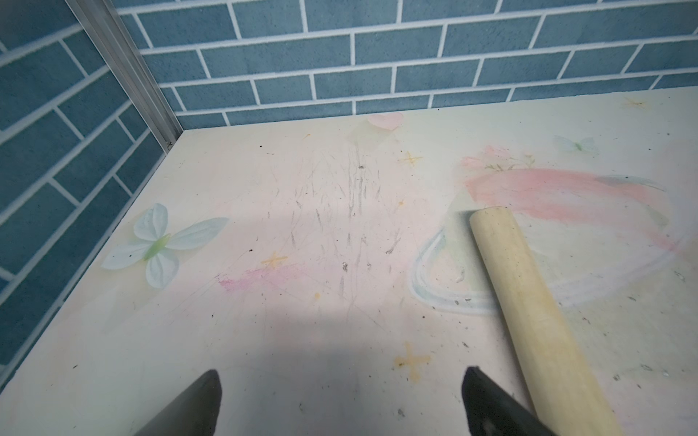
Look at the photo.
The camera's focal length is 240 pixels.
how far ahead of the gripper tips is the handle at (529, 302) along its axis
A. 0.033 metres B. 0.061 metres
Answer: B
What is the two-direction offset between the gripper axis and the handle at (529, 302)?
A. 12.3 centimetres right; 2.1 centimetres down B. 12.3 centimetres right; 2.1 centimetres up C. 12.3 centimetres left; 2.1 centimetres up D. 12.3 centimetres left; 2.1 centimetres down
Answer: A
